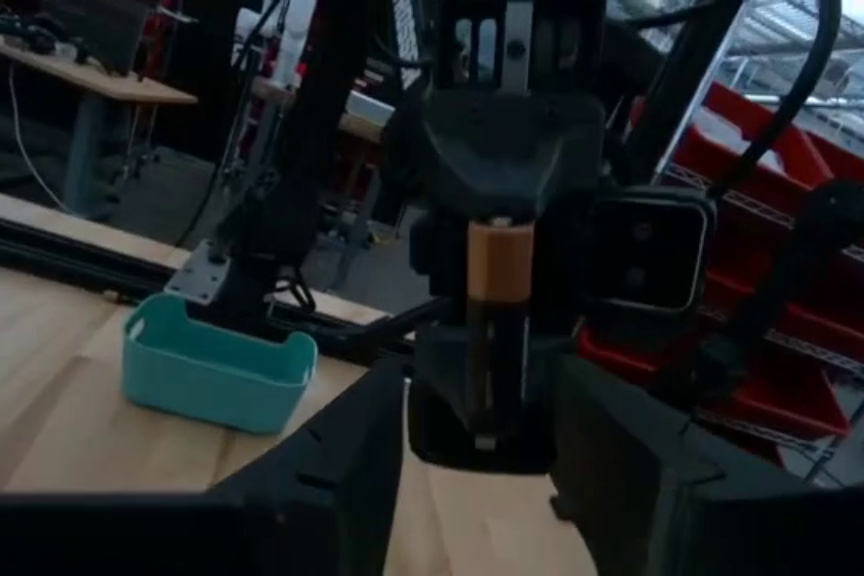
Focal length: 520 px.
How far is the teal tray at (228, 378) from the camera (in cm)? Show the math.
Actual size ~ 13.9 cm
Edges: (125, 342), (305, 388)
Size in the image = sqrt((305 - 125)**2 + (388 - 342)**2) = 186 px
Distance from the camera = focal length * actual size / size in the image = 520 * 13.9 / 186 = 38.9 cm
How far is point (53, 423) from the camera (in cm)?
36.5
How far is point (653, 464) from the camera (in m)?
0.07
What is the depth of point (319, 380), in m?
0.56
